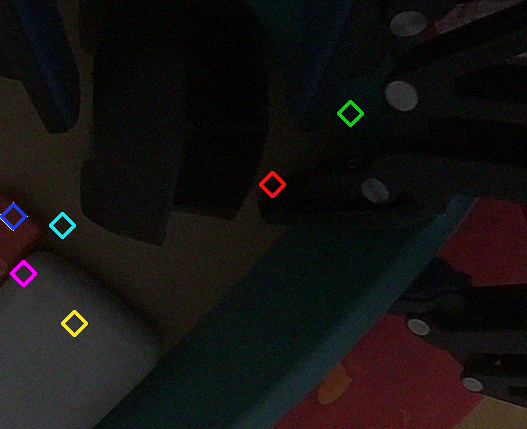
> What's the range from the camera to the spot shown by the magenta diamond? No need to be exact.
About 13 cm
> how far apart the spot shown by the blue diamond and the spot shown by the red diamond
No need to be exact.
About 8 cm
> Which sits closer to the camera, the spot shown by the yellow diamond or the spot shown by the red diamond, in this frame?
The spot shown by the yellow diamond
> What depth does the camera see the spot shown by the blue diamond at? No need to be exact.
About 13 cm
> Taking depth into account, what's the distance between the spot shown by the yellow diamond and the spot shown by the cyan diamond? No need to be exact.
About 3 cm
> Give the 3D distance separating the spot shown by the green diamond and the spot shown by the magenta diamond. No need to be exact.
About 10 cm
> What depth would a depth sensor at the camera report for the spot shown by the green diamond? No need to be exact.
About 15 cm
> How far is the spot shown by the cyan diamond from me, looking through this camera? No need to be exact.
About 14 cm
